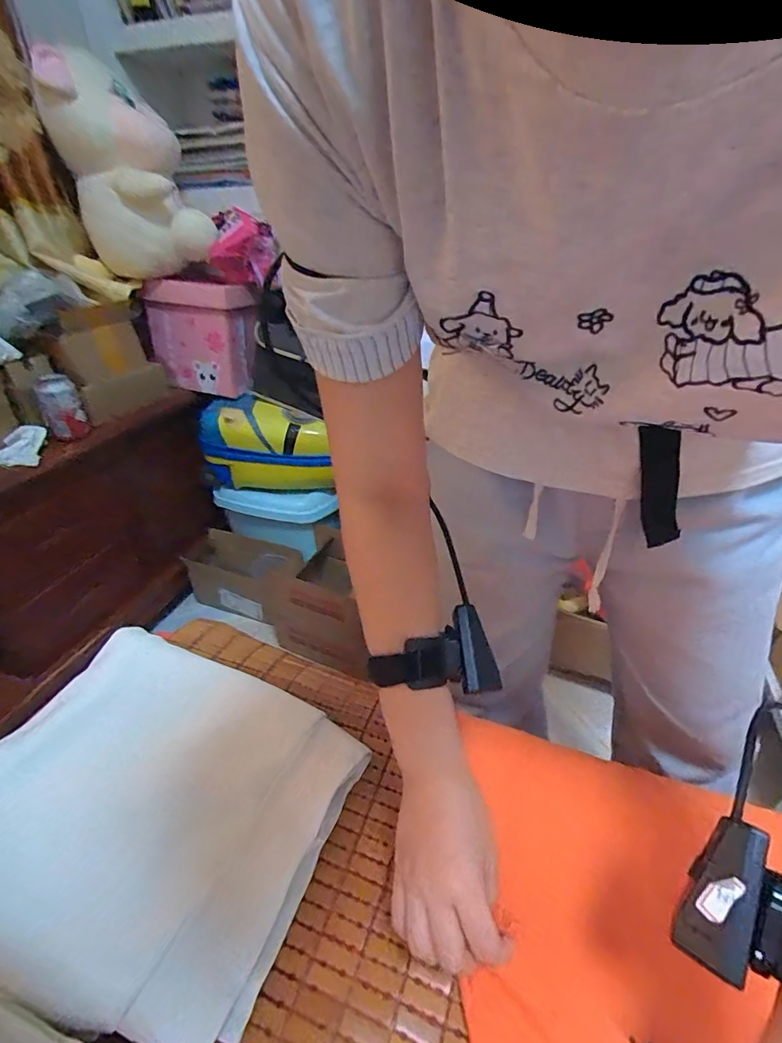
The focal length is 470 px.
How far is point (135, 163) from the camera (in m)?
0.90
